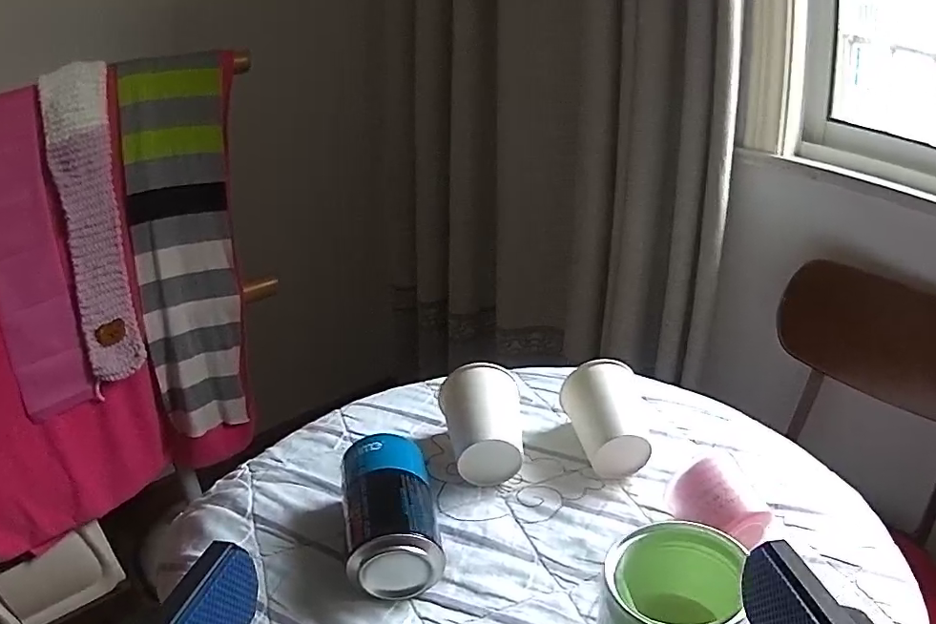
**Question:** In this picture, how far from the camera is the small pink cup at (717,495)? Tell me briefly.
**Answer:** Around 379 millimeters.

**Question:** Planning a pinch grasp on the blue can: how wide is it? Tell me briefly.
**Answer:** 58 millimeters or so.

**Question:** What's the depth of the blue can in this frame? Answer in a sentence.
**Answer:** It's 364 millimeters away.

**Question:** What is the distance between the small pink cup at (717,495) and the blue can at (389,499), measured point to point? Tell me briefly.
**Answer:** Approximately 221 millimeters.

